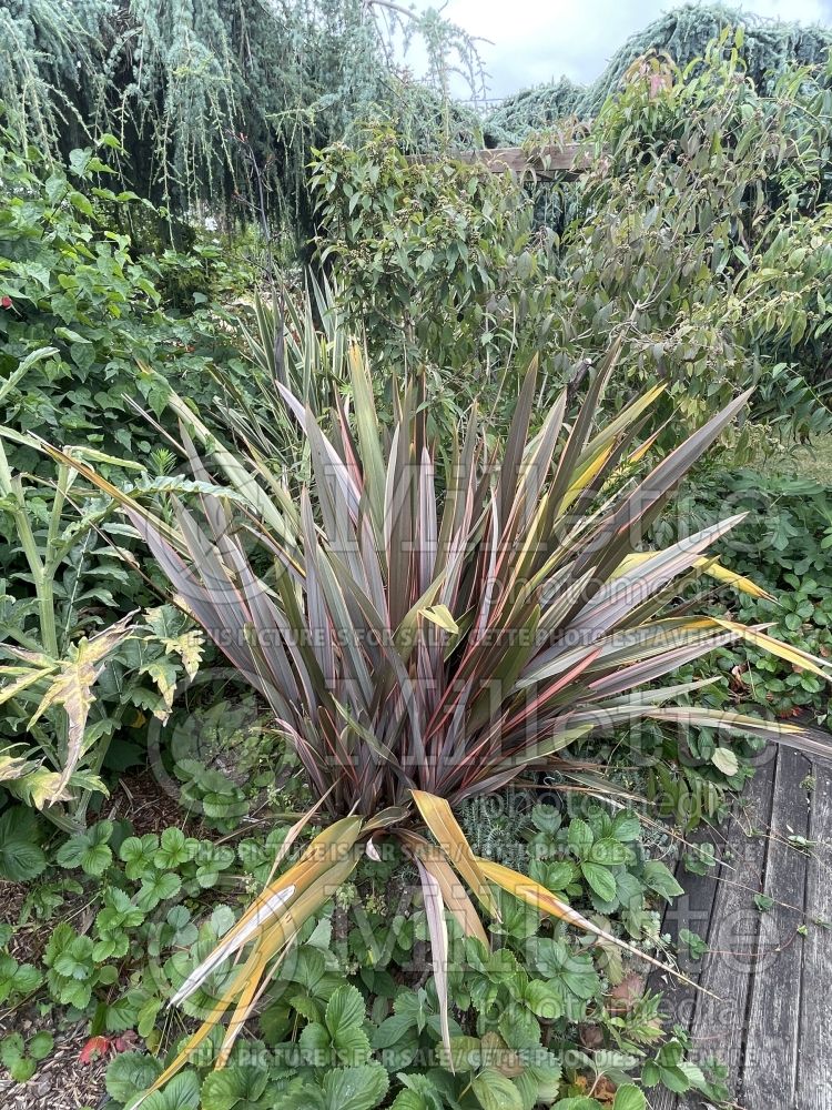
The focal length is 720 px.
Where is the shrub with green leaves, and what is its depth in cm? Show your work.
Pixel: (433, 263)
Edge pixels: (331, 148), (544, 361)
Apparent size = sqrt((544 - 331)^2 + (361 - 148)^2) = 301 px
Physical size ≈ 93.4 cm
Distance from the camera = focal length * physical size / apparent size = 720 * 93.4 / 301 = 223.4 cm
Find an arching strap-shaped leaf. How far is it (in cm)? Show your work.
Pixel: (438, 949)
Edge pixels: (416, 856), (452, 1071)
Apparent size = sqrt((452 - 416)^2 + (1071 - 856)^2) = 218 px
Physical size ≈ 37.8 cm
Distance from the camera = focal length * physical size / apparent size = 720 * 37.8 / 218 = 124.8 cm
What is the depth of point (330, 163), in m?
2.235
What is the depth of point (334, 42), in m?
3.104
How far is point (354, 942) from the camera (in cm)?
142.2
